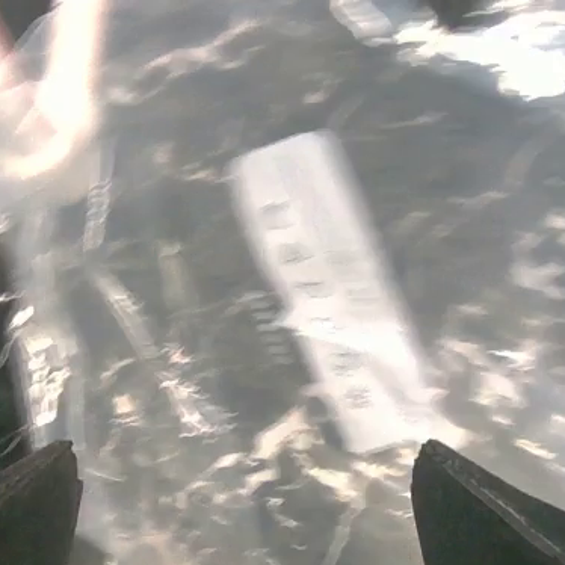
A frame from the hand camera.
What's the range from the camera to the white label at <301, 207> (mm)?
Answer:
approx. 303 millimetres
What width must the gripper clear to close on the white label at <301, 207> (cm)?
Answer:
approx. 5.1 centimetres
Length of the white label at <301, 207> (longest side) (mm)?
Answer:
approx. 150 millimetres
